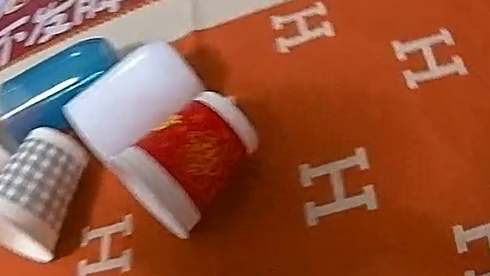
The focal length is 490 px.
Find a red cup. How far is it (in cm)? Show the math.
Pixel: (189, 157)
Edge pixels: (161, 125), (223, 191)
Size in pixels = sqrt((223 - 161)^2 + (191 - 125)^2) = 91 px
Actual size ≈ 5.8 cm
Distance from the camera = focal length * actual size / size in pixels = 490 * 5.8 / 91 = 31.2 cm
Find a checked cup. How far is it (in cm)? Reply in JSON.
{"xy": [34, 195], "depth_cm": 34.7}
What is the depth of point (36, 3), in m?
0.595
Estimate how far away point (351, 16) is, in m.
0.375
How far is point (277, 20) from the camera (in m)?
0.404
